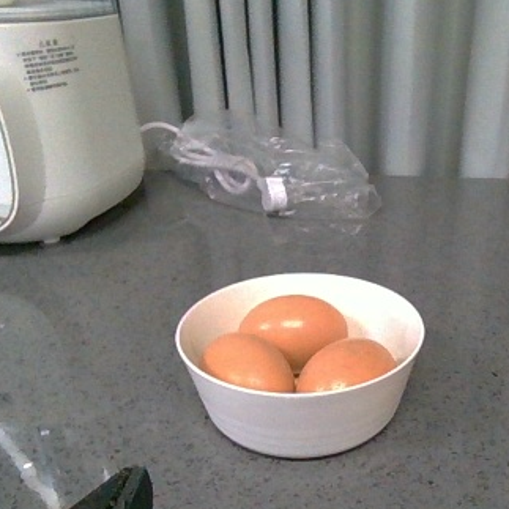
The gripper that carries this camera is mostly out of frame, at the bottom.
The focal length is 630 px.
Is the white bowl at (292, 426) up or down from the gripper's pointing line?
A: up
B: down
B
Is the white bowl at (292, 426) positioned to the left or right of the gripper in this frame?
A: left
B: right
A
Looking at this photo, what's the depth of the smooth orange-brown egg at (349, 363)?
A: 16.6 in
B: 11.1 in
B
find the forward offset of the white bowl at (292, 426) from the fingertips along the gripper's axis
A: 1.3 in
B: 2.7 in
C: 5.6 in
C
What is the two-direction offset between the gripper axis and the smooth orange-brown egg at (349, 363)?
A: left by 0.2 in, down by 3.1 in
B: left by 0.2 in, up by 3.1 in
A
